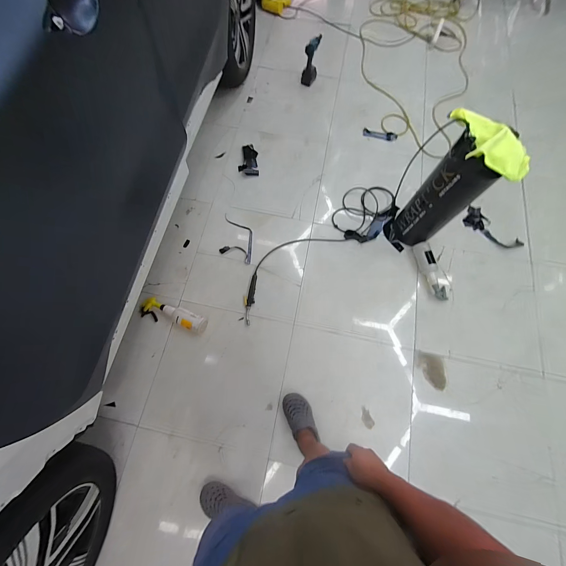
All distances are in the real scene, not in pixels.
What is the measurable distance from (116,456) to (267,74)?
2.434 m

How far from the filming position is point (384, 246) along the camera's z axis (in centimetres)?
153.8

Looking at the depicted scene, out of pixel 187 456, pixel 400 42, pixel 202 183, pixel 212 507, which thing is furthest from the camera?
pixel 400 42

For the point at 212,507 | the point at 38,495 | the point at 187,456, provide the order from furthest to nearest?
the point at 187,456, the point at 212,507, the point at 38,495

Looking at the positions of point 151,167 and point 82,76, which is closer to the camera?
point 82,76

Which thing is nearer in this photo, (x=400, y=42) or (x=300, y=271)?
(x=300, y=271)

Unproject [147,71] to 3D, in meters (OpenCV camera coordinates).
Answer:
(-0.394, -0.614, 0.754)

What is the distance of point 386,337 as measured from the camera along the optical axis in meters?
1.372

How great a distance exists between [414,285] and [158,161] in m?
1.342

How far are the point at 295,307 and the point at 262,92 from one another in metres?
1.529

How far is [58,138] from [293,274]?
3.507 ft

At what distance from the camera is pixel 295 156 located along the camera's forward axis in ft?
5.592

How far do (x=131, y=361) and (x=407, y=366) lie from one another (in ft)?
4.372

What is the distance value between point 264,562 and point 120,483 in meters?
1.225

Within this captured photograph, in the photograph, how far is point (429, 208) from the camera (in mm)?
1237

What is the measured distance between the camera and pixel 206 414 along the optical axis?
1.255 metres

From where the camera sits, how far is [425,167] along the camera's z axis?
1.709 metres

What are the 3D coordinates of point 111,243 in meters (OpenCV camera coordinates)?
(-0.562, -0.129, 0.851)

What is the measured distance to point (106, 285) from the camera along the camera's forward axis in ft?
2.813

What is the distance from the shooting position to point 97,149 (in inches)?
28.01

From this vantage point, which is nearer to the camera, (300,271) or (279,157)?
(300,271)

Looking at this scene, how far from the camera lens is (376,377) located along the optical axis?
1.322 metres

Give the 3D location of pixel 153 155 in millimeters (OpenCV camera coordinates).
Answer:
(-441, -431, 888)
